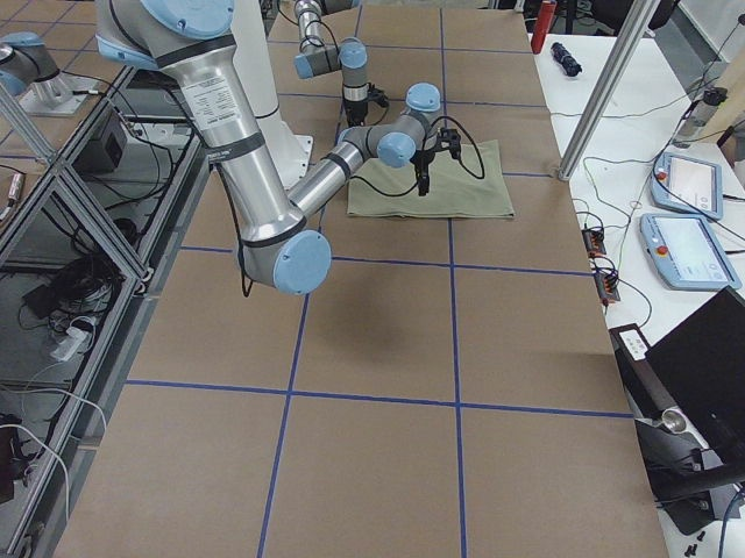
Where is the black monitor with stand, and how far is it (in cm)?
(685, 391), 93.0 cm
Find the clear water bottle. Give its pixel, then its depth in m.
(702, 111), 1.612 m
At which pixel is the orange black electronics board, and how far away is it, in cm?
(607, 280), 128.1 cm
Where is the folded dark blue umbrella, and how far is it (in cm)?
(560, 54), 203.5 cm
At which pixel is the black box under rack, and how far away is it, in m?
(101, 154), 2.404 m
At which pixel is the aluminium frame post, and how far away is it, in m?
(638, 19), 1.015 m
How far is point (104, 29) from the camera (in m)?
0.632
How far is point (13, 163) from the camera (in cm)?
151.7
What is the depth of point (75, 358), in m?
1.851
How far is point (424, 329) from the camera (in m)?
1.121
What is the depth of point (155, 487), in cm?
90.7
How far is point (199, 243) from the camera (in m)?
1.272
